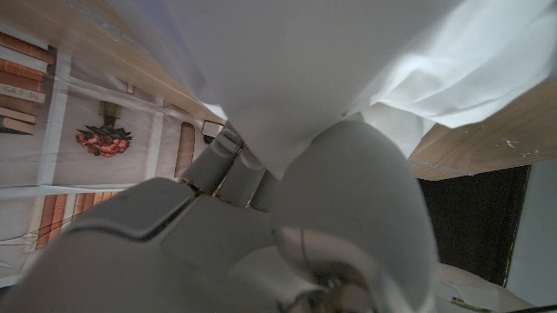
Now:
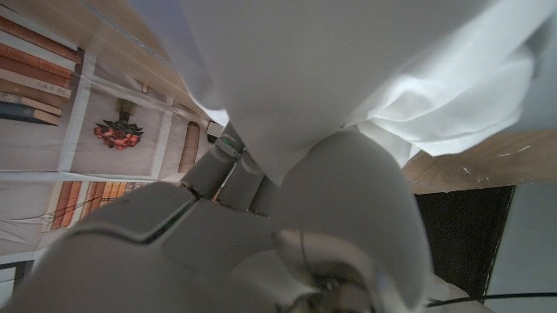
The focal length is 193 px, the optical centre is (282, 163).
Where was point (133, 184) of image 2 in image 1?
hidden
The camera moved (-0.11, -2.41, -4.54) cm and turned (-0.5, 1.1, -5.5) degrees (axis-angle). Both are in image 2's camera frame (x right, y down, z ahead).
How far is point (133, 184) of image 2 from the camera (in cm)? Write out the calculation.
Same point in image 1: hidden, so can't triangulate
Depth by eye ≈ 51.1 cm
